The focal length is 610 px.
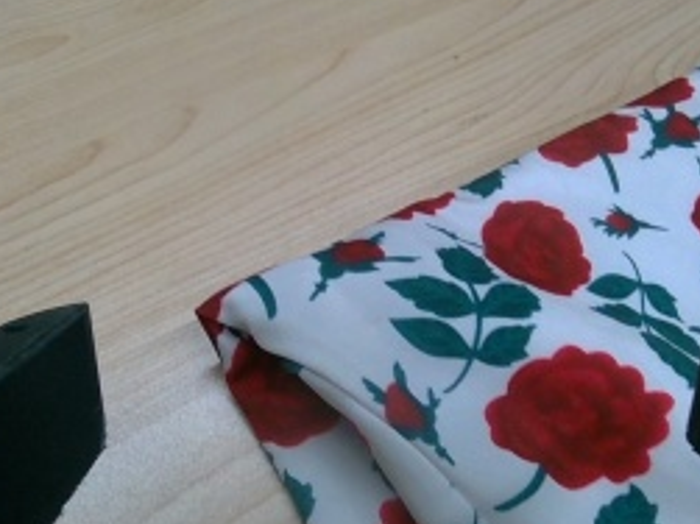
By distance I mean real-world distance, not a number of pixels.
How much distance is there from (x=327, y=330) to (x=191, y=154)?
0.089 m

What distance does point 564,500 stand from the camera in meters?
0.125

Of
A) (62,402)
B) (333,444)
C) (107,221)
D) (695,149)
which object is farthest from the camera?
(695,149)

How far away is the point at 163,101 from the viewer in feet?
0.673

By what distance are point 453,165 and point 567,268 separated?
56 mm

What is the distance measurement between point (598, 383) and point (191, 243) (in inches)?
4.43

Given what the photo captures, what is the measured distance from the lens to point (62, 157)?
7.32 inches

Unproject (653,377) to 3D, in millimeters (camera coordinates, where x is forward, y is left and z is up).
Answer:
(136, -68, -26)

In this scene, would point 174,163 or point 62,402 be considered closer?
point 62,402

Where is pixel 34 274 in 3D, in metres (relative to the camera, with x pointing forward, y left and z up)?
(0.161, 0.086, -0.003)

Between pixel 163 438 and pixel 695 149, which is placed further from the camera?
pixel 695 149

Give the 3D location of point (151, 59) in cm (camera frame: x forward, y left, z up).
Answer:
(21.7, 7.1, 7.2)

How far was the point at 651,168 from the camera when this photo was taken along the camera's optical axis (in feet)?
0.642

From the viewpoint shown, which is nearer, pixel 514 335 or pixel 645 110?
pixel 514 335

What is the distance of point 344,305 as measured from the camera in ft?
0.454

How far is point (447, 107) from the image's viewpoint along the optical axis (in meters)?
0.220

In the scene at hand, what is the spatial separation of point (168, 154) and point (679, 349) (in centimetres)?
15.5

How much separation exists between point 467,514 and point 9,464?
0.088 meters

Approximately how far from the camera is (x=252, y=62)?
0.223m

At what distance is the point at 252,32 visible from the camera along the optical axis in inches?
9.17

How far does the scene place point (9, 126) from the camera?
0.191 meters

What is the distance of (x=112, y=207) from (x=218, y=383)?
0.066m

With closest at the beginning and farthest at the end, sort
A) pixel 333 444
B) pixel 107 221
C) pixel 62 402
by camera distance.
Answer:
1. pixel 62 402
2. pixel 333 444
3. pixel 107 221
